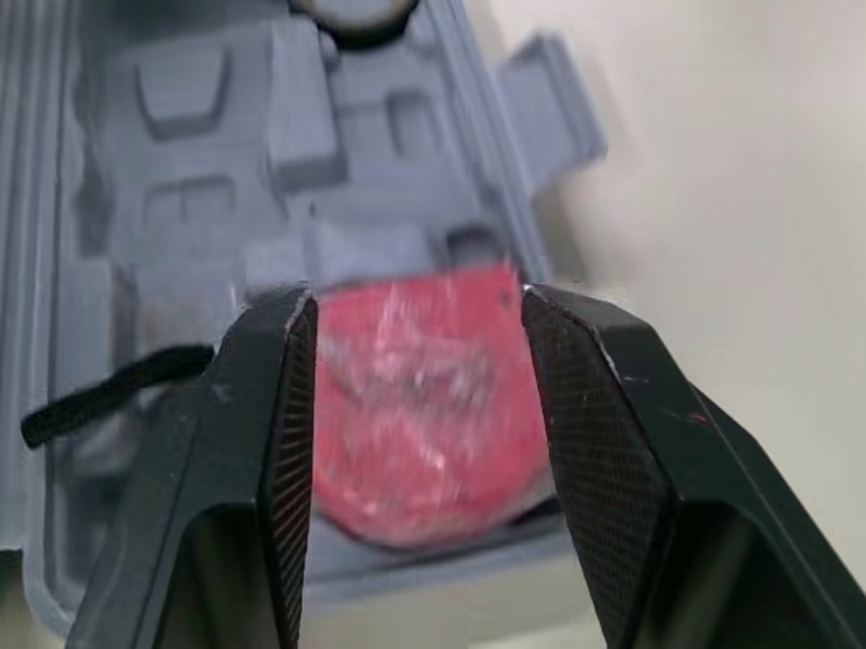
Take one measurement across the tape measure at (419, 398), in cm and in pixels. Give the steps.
True size ≈ 5.8 cm
Edges: (401, 279), (442, 545)
Size in pixels = √((442 − 401)² + (545 − 279)²) = 269 px
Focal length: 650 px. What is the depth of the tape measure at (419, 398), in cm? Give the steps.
Distance = focal length × true size ÷ size in pixels = 650 × 5.8 ÷ 269 = 14.0 cm
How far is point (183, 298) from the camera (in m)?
0.164
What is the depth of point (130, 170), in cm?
18.4
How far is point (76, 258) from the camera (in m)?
0.165
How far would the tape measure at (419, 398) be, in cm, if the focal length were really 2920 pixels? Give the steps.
Distance = focal length × true size ÷ size in pixels = 2920 × 5.8 ÷ 269 = 63.0 cm
